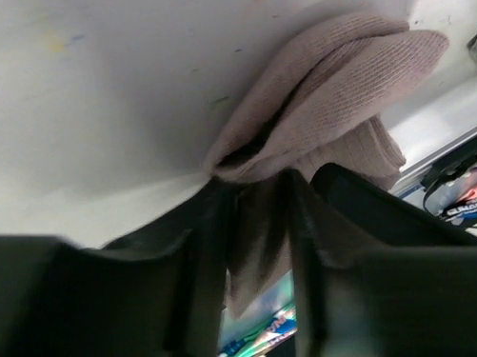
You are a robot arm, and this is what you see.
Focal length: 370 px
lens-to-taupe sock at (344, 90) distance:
109mm
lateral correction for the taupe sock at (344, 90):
right
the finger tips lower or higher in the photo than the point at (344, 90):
lower
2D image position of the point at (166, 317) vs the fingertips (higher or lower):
lower
